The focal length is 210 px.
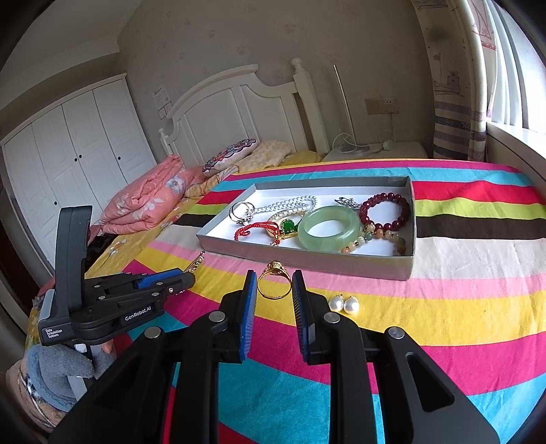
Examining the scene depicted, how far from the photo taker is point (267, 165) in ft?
3.421

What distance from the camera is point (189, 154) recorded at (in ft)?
5.619

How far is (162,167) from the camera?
1193 millimetres

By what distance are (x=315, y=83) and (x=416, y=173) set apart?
0.928 meters

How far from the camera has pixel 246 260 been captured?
10.75 inches

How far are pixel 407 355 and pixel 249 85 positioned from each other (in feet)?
4.578

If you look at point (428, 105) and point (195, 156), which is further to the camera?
point (195, 156)

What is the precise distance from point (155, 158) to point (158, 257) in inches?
89.06

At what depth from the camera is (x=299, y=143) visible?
1198mm

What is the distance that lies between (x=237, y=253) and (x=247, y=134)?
123.8cm

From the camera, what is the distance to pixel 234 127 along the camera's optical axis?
133.0cm

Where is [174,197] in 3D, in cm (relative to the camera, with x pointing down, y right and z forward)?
(-17.1, -61.3, 117.5)

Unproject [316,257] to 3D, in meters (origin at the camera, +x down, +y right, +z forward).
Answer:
(0.031, 0.041, 0.203)

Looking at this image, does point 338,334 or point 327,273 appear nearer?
point 338,334

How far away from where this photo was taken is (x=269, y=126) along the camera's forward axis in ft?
3.984

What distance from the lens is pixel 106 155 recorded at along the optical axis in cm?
157.8

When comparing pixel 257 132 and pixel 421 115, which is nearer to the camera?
pixel 421 115
